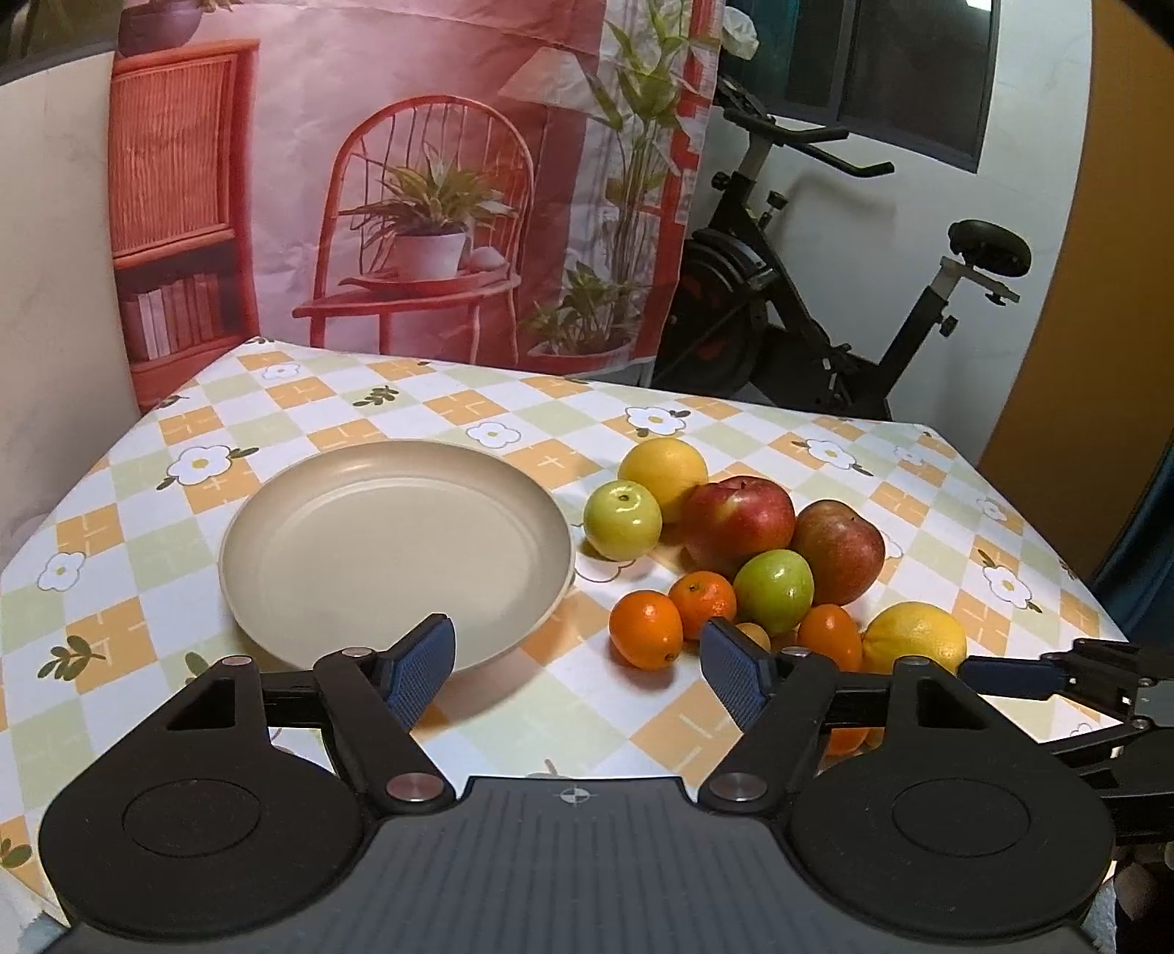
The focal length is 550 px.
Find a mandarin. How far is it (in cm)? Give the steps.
Position in the image: (646, 630)
Edges: (642, 590), (649, 672)
Size in pixels = sqrt((649 - 642)^2 + (672 - 590)^2) = 82 px
True size ≈ 4.0 cm
Depth = focal length * true size / size in pixels = 550 * 4.0 / 82 = 26.8 cm
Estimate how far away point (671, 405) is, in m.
0.54
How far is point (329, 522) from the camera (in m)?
0.31
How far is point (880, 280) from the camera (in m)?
1.26
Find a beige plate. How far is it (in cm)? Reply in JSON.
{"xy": [397, 544], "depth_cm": 30.8}
